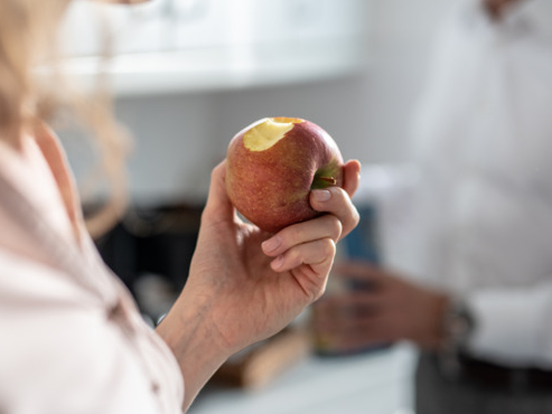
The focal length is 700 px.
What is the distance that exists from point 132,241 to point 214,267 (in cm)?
125

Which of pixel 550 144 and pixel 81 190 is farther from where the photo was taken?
pixel 550 144

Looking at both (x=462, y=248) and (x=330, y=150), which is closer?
(x=330, y=150)

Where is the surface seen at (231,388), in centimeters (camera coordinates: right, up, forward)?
(-11, -43, 165)

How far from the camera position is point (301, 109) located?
2.52 meters

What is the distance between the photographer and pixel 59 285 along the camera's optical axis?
37 cm

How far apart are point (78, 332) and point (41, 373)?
3 centimetres

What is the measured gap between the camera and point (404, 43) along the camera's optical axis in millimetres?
2334

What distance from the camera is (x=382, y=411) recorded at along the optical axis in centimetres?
204

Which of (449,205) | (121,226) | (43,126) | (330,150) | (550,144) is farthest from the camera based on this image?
(121,226)

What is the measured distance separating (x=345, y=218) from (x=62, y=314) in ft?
0.99

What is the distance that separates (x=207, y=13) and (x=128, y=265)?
66 cm

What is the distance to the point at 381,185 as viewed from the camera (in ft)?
5.41

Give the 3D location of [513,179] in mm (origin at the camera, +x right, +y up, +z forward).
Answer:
(429, 50, 1298)

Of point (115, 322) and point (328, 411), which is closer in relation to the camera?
point (115, 322)

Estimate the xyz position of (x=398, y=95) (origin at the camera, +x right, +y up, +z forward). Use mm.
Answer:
(405, 371, 2362)

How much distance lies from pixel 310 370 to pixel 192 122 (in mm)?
999

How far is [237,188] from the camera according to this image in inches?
24.7

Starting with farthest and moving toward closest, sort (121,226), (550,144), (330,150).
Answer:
(121,226), (550,144), (330,150)

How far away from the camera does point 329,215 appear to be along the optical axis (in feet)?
1.96

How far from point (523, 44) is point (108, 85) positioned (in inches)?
43.4

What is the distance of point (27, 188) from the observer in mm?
377

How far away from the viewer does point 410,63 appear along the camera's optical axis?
2331 millimetres
